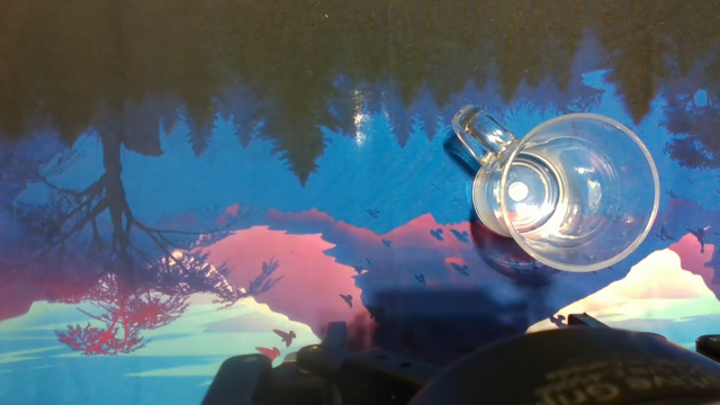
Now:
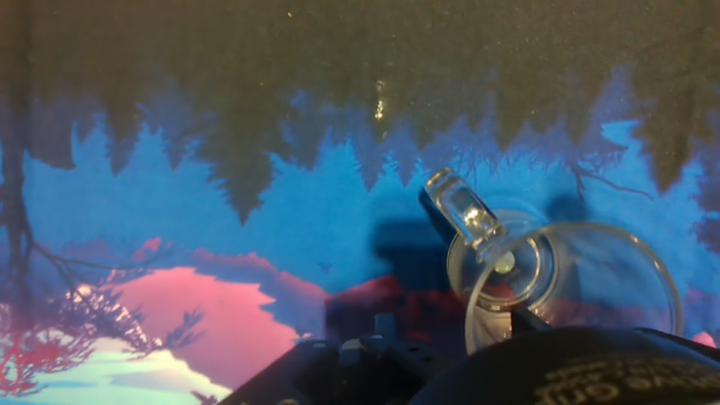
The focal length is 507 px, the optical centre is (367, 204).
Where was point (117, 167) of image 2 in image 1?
[198, 150]
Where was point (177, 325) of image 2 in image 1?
[257, 275]
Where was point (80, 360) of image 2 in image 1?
[177, 314]
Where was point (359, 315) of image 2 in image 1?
[405, 250]
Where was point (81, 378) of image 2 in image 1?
[180, 330]
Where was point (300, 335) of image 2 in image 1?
[359, 272]
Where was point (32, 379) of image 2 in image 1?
[137, 336]
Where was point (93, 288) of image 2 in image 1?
[185, 252]
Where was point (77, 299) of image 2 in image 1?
[171, 263]
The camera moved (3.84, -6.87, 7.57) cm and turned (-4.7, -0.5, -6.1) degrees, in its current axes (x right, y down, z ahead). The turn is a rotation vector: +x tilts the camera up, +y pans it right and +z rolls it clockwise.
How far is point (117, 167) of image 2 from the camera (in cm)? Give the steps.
Same point in image 1: (198, 150)
Lens distortion: small
With the camera's turn undone = (198, 150) rotated by (4.7, 0.5, 6.1) degrees = (210, 90)
Shift in x = 210 - 117 = 93 px
Pixels from centre = 210 - 367 = -157 px
Depth = (focal length · move right - pixels from centre · move ahead) / shift = (507 · 3.84 - (-157) · 7.57) / 93 = (1946.88 - (-1188.49)) / 93 = 3135.37 / 93 = 33.7 cm
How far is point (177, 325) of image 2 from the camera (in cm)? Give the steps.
Same point in image 1: (257, 275)
Lens distortion: small
With the camera's turn undone = (257, 275) rotated by (4.7, 0.5, 6.1) degrees = (258, 221)
Shift in y = 221 - 325 = -104 px
Pixels from centre = 221 - 204 = 17 px
Depth = (focal length · move down - pixels from centre · move ahead) / shift = (507 · (-6.87) - 17 · 7.57) / (-104) = (-3483.09 - 128.69) / (-104) = -3611.78 / (-104) = 34.7 cm
